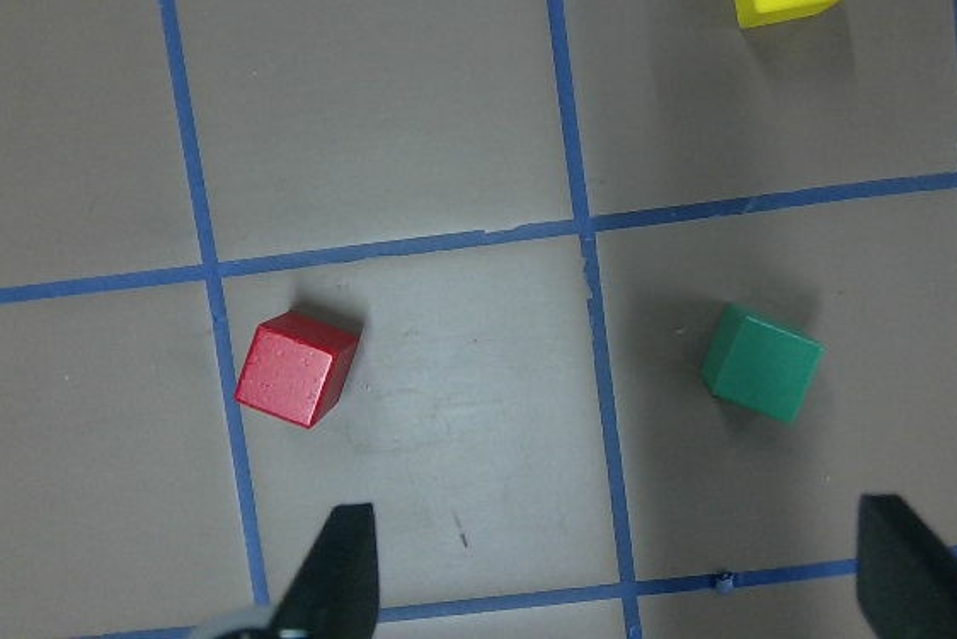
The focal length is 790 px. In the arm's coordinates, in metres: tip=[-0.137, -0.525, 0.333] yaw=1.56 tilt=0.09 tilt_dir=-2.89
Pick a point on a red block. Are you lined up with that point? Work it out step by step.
Red block: at (293, 375)
Spot straight below the gripper: (586, 308)
Offset right in the picture ≈ -0.169 m
Offset up in the picture ≈ -0.030 m
Picture right, in the arm's axes = (cos(yaw), sin(yaw)) = (cos(1.56), sin(1.56)) = (0.011, 1.000)
Picture up, in the arm's axes = (-sin(yaw), cos(yaw)) = (-1.000, 0.011)
Move = offset right × picture right + offset up × picture up = -0.169 × (0.011, 1.000) + (-0.030) × (-1.000, 0.011) = (0.028, -0.169) m
New position = tip + move = (-0.137, -0.525) + (0.028, -0.169) = (-0.109, -0.694) m
Length of the move = √(0.028² + (-0.169)²) = 0.171 m
Lined up (within 0.02 m)? 0.171 ≥ 0.02, so no
